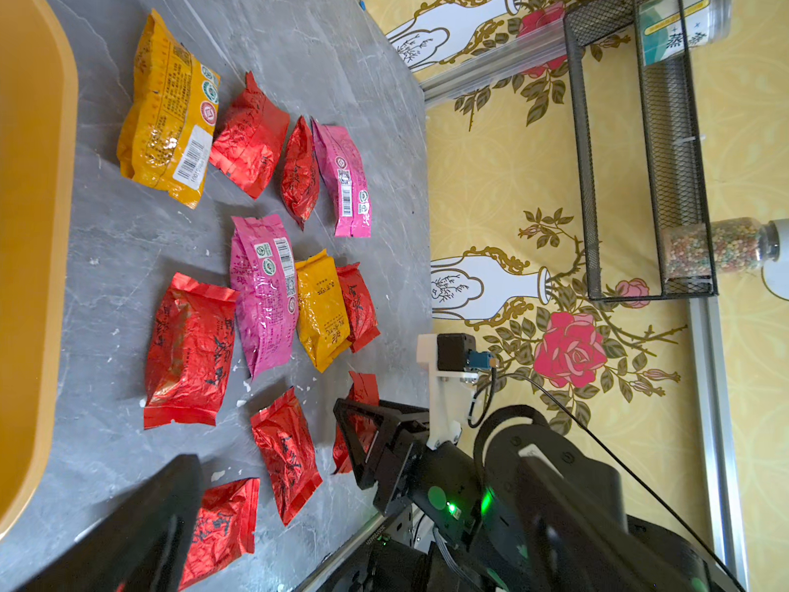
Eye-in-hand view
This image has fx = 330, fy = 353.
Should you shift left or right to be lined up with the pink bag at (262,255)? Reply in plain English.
Measured against the claw, the pink bag at (262,255) lies left.
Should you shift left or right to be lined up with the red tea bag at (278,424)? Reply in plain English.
Measured against the claw, the red tea bag at (278,424) lies left.
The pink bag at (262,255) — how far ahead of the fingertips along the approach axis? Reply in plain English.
Depth-wise, along the approach, the pink bag at (262,255) lies in front of the fingers by 19.7 centimetres.
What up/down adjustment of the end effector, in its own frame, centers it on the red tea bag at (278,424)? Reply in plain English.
For the arm to point straight at the red tea bag at (278,424), its up/down shift in the gripper's own frame is 15.0 centimetres down.
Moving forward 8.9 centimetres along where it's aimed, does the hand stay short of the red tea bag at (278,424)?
Yep.
